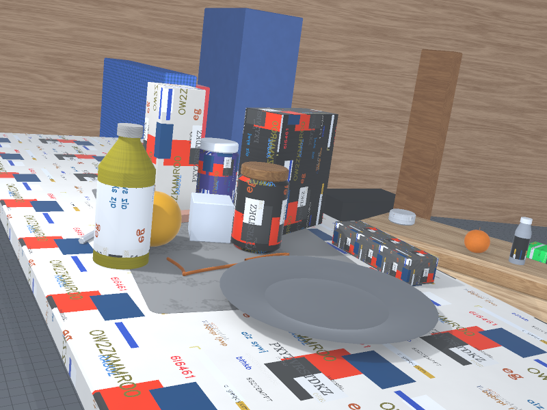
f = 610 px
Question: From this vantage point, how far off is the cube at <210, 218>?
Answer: About 86.8 centimetres.

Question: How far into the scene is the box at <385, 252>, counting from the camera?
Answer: About 83.8 centimetres.

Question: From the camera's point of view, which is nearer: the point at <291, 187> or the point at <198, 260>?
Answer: The point at <198, 260>.

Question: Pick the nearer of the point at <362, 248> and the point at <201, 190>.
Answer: The point at <362, 248>.

